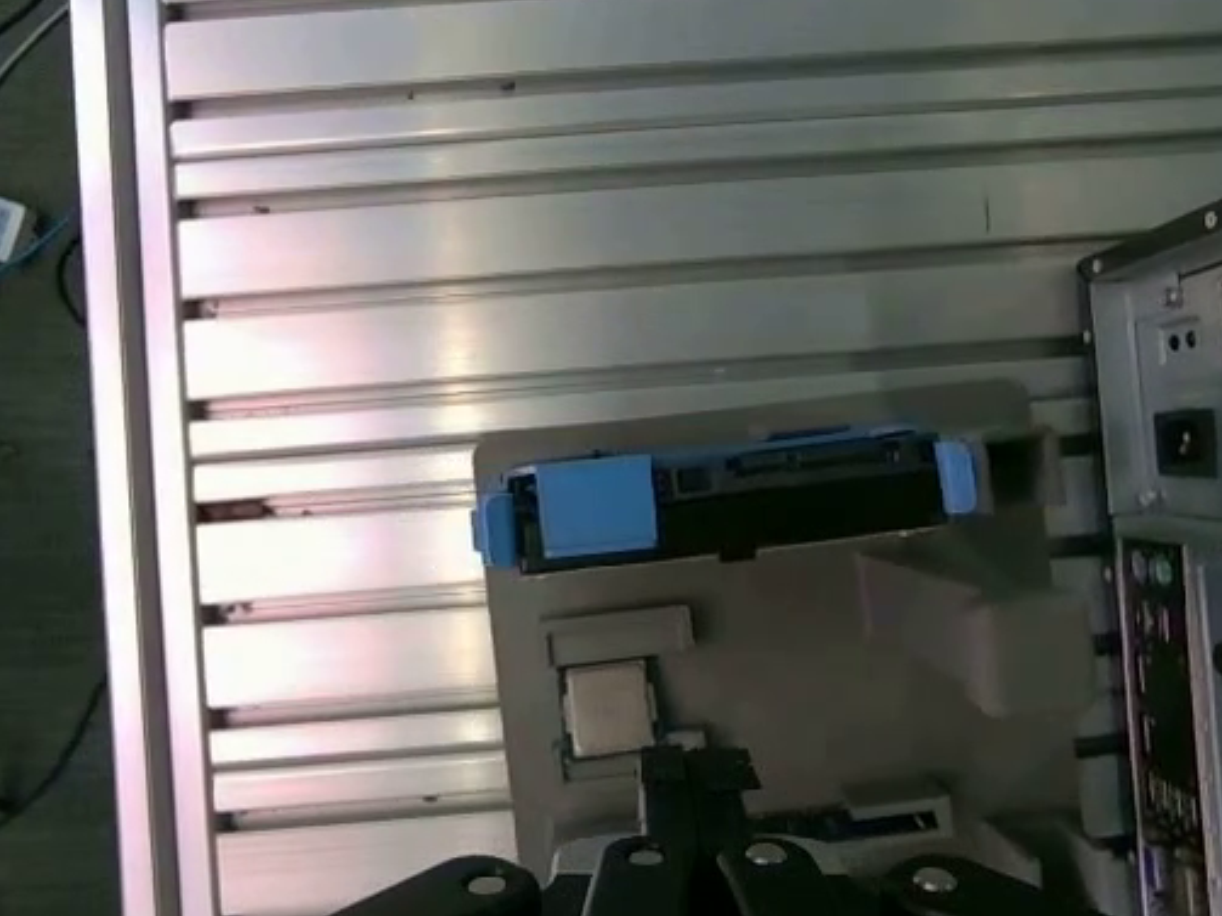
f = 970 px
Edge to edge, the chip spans 0.032 meters.
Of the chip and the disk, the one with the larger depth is the chip.
